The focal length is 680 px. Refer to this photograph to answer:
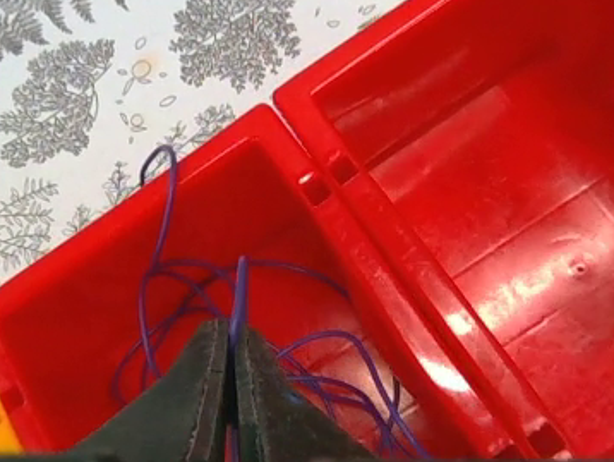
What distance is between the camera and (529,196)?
0.26 metres

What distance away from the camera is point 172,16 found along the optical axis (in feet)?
1.03

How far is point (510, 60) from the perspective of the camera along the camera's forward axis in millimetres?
260

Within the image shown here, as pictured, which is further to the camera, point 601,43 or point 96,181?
point 96,181

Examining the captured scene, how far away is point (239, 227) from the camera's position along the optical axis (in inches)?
9.44

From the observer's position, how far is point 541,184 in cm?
26.3

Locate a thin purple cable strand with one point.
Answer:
[158,287]

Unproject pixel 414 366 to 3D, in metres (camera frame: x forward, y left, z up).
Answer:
(0.180, -0.028, -0.036)

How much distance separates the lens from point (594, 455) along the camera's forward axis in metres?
0.24

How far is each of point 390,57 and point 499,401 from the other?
105mm

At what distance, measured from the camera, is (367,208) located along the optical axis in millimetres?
193

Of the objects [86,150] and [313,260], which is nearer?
[313,260]

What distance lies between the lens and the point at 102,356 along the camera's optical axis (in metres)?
0.25

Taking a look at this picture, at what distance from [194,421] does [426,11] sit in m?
0.16

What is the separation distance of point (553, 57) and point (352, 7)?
0.282 feet

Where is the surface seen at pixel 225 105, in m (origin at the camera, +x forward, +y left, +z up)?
(0.298, 0.036, 0.055)

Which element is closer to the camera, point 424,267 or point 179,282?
point 424,267

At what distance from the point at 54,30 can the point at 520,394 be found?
0.27 meters
